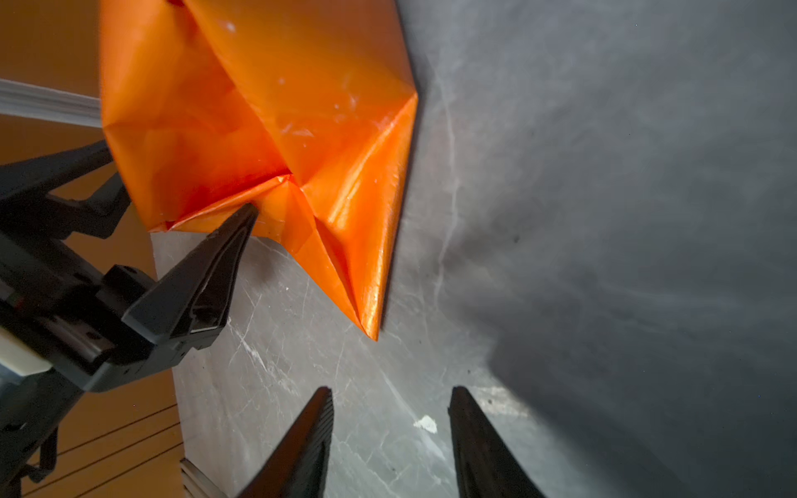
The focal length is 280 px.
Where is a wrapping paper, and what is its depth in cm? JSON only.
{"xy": [261, 99], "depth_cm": 9.0}
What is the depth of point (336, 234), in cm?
14.0
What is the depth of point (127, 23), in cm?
8.2
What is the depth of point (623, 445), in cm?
7.9
